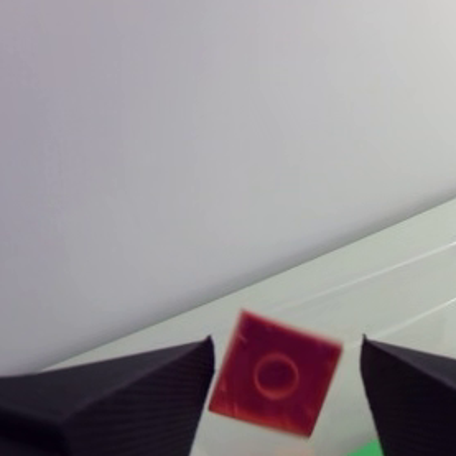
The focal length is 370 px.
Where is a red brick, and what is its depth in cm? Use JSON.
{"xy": [265, 379], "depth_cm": 9.9}
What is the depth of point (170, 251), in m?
0.444
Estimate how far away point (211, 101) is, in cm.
38.4
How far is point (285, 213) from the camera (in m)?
0.492
